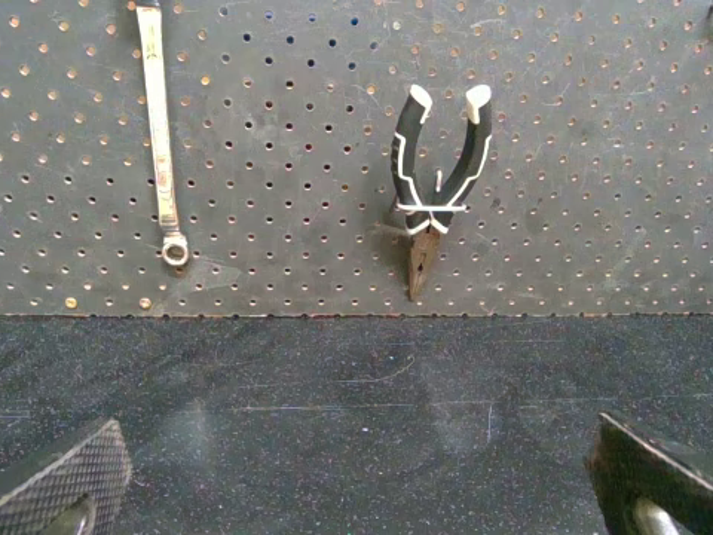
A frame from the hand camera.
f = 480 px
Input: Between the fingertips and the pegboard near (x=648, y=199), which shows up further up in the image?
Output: The pegboard near (x=648, y=199).
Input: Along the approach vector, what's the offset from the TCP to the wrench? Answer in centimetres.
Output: 23.0 centimetres.
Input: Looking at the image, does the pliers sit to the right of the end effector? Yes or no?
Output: Yes.
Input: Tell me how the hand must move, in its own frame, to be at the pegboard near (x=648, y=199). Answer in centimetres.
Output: Right: 21.2 centimetres, down: 4.2 centimetres and forward: 29.3 centimetres.
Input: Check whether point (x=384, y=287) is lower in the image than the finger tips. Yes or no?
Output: No.
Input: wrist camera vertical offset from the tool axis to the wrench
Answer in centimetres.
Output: Up: 7.7 centimetres.
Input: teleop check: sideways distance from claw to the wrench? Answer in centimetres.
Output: Left: 13.0 centimetres.
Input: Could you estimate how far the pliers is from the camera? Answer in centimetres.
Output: 31.0 centimetres.
